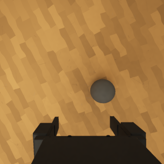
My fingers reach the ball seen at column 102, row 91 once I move four centimetres right, three centimetres up and seven centimetres forward.
